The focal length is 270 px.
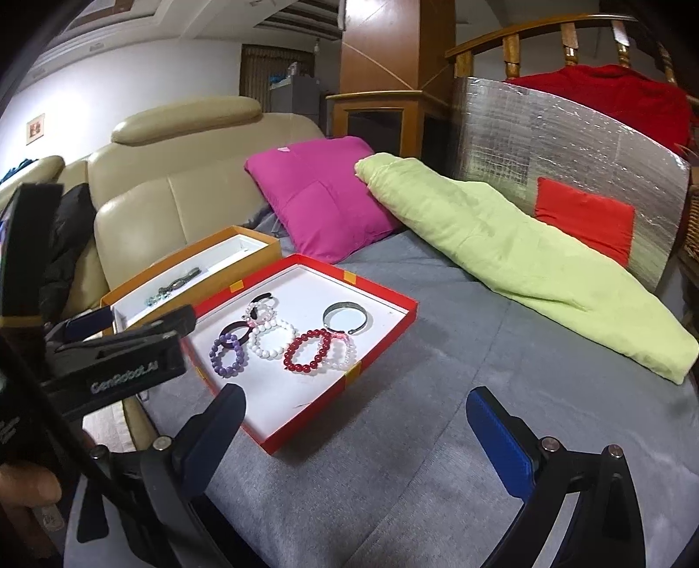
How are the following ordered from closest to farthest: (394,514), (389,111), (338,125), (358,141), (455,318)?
(394,514) → (455,318) → (358,141) → (389,111) → (338,125)

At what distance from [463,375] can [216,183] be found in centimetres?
70.1

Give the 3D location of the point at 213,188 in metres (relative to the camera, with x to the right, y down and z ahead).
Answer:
(-0.353, -0.256, 0.610)

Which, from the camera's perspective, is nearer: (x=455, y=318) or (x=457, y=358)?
(x=457, y=358)

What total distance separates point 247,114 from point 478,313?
0.906 meters

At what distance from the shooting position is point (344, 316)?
380 millimetres

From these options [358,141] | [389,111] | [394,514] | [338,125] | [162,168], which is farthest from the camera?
[338,125]

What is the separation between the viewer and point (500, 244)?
0.454 meters

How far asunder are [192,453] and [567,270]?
0.591 meters

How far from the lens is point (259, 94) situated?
11.309 ft

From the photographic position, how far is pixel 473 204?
0.573m

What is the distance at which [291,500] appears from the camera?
17.8 centimetres

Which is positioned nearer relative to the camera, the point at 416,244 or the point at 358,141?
the point at 416,244

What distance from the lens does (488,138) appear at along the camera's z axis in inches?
32.95

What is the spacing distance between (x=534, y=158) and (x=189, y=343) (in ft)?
3.768

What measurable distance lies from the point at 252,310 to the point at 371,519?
331 millimetres

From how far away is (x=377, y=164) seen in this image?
1.835 ft

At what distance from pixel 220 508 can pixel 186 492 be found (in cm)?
20.6

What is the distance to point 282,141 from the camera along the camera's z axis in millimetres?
856

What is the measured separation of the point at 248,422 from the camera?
9.61 inches

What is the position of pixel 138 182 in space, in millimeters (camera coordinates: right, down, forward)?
(-551, -280, 508)

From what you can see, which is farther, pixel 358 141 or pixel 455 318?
pixel 358 141

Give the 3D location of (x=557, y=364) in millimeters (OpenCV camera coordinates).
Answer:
(309, 111, 298)
